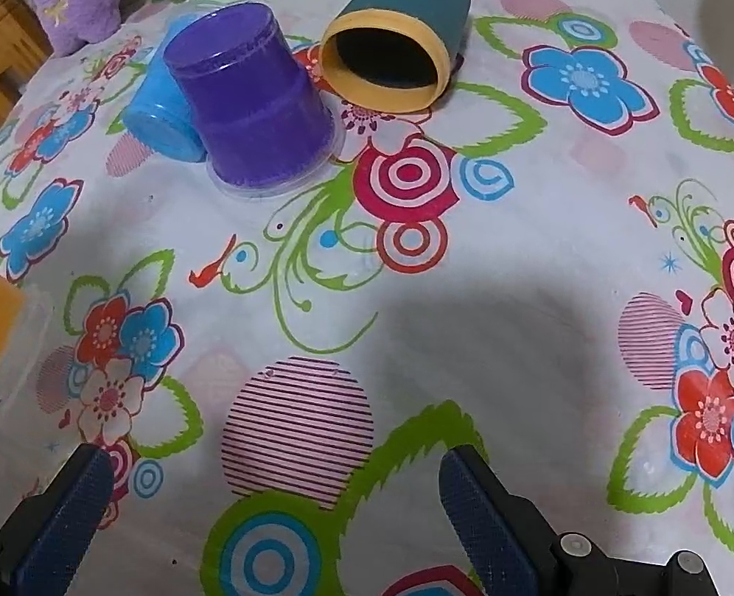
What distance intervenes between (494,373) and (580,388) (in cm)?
3.2

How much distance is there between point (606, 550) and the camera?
0.381 feet

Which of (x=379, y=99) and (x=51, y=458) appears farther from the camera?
(x=379, y=99)

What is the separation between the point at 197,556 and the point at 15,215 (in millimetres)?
309

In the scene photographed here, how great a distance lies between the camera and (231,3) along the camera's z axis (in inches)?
14.57

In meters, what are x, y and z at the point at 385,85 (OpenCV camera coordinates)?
(0.015, -0.119, 0.236)

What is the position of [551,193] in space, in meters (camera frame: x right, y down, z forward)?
(0.082, -0.046, 0.185)

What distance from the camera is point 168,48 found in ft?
0.55

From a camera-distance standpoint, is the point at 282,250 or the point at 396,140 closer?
the point at 282,250

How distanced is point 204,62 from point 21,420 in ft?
0.66

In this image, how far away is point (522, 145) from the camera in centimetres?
20.1

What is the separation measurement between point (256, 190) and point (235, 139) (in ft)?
0.12

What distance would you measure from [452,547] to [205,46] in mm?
209

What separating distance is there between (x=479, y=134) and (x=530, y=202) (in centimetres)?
4.8

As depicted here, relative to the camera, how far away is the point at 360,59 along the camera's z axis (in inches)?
9.30

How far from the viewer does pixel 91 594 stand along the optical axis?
0.13 m

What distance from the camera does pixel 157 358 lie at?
0.602ft

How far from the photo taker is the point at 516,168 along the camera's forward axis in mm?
195

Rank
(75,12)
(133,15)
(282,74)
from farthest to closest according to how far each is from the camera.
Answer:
(133,15) → (75,12) → (282,74)

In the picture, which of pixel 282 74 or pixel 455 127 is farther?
pixel 455 127

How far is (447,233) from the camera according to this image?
18.5 cm

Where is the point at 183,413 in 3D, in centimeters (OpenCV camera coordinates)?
(-7.3, 4.7, 16.8)

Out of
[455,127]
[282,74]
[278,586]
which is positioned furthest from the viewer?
[455,127]
